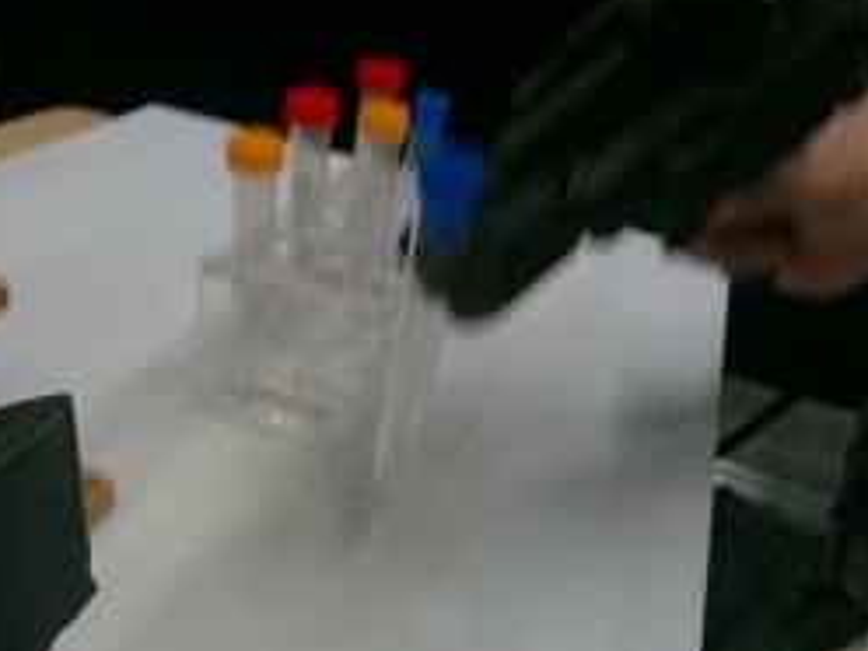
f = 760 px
If the camera's view of one object were obstructed by the other after lining them up, which would be getting obstructed, the blue cap seen at (453, 169) or the orange cap seen at (257, 145)? Return JSON.
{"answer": "the orange cap"}
Turned a quarter turn clockwise, would the orange cap seen at (257, 145) sit above the blue cap seen at (453, 169) in the picture? Return JSON.
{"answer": "yes"}
In a depth image where larger numbers mean farther from the camera, which would have the larger value, the blue cap seen at (453, 169) or the orange cap seen at (257, 145)? Return JSON.
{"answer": "the orange cap"}
To narrow the gap between the orange cap seen at (257, 145) and the blue cap seen at (453, 169) by nudging only the blue cap seen at (453, 169), which side of the blue cap seen at (453, 169) do you touch, left or right, in the camera's view? Return JSON.
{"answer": "right"}
